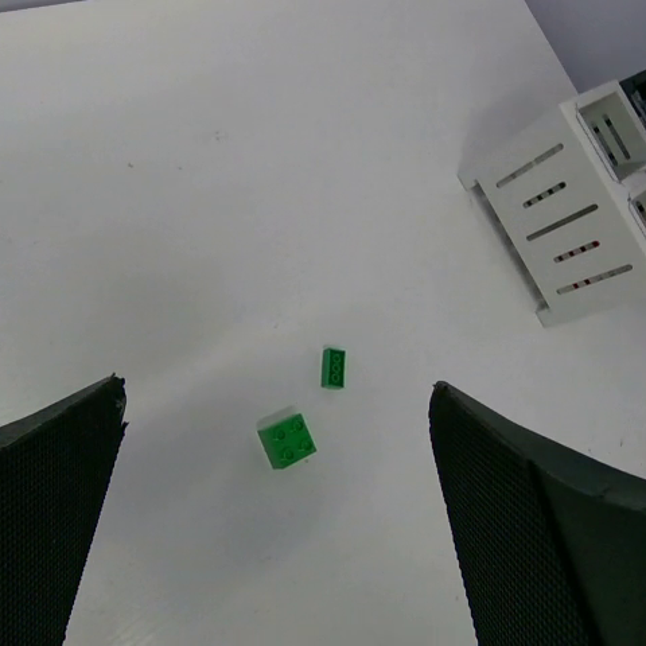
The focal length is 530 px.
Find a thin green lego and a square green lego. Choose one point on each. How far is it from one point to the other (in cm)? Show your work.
Thin green lego: pixel (334, 368), depth ≈ 43.5 cm
Square green lego: pixel (287, 439), depth ≈ 39.2 cm
Offset across the image ≈ 6.3 cm
Depth offset = 43.5 − 39.2 = 4.3 cm
Distance = √(offset across the image² + depth offset²) = √(6.3² + 4.3²) = 7.6 cm
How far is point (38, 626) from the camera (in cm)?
10.2
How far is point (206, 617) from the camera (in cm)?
35.7
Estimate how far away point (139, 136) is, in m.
0.420
